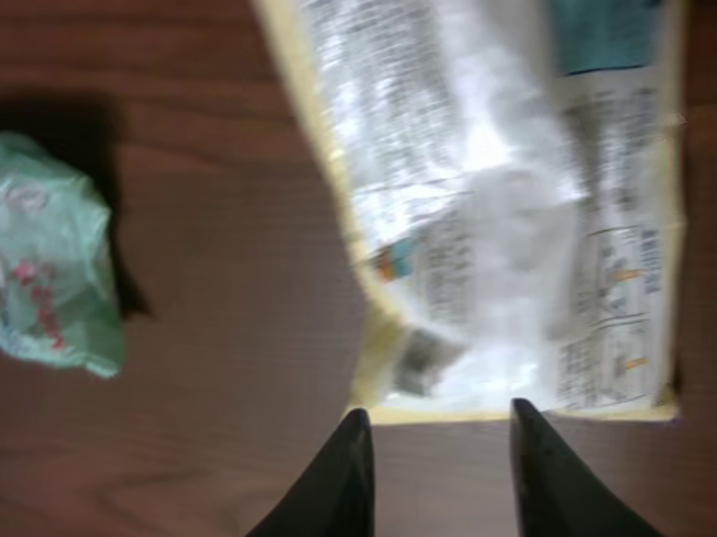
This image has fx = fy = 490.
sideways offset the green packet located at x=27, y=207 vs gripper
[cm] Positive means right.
-16.3
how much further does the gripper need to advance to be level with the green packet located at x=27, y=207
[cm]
11.5
